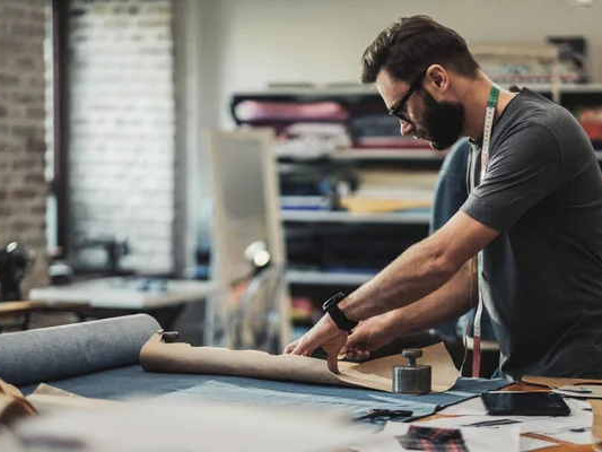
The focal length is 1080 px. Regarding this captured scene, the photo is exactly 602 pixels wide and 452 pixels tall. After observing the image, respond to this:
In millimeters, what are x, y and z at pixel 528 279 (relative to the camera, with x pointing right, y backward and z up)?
(524, -2487, -124)

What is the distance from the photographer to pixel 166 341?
237 centimetres

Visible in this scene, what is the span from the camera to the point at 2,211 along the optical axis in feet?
17.6

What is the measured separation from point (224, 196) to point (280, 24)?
5.33 ft

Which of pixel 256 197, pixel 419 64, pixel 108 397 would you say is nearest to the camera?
pixel 108 397

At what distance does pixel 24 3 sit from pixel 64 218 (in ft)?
6.74

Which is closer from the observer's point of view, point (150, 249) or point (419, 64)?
point (419, 64)

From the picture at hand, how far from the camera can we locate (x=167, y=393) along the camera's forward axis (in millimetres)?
2050

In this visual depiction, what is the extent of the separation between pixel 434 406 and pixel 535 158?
2.37 feet

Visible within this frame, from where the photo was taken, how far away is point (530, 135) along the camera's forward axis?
2.42 m

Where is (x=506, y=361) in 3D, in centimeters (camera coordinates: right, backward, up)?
(49, -254, -32)

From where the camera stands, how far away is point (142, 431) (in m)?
0.87

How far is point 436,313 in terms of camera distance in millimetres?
2777

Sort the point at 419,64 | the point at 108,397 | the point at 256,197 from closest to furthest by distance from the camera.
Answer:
the point at 108,397
the point at 419,64
the point at 256,197

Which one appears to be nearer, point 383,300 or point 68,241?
point 383,300

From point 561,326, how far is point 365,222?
14.3ft

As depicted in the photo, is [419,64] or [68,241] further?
[68,241]

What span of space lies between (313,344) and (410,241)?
444cm

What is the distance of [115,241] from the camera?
6.73 meters

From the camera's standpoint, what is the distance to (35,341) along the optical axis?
2.20 metres

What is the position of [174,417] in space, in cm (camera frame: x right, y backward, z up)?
(-11, -91, -16)

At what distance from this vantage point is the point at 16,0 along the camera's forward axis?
5446mm

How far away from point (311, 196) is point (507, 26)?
162cm
